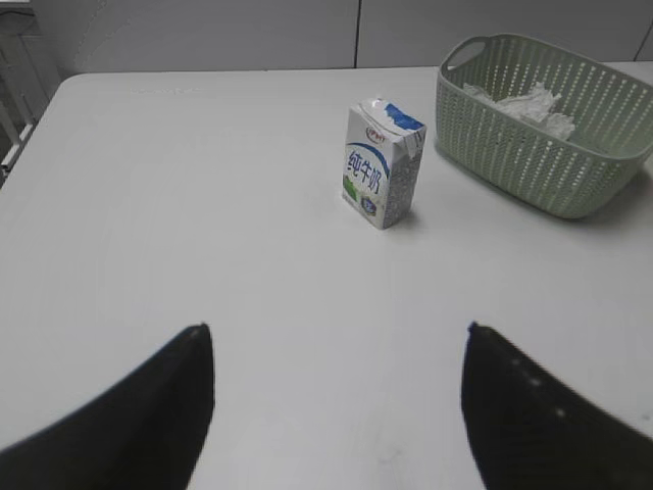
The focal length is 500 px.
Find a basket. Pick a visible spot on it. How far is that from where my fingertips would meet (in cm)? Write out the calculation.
Where the fingertips would meet: at (338, 366), depth ≈ 12.0 cm
Basket: at (569, 178), depth ≈ 45.6 cm
Ahead = object depth − fingertip depth = 45.6 − 12.0 = 33.6 cm
Right of the fingertips ≈ 21.5 cm
Down from the fingertips ≈ -8.0 cm
Total distance = √(ahead² + right² + down²) = √(33.6² + 21.5² + (-8.0)²) = 40.7 cm
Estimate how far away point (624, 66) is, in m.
0.759
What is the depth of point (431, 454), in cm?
34.3
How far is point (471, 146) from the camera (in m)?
0.525
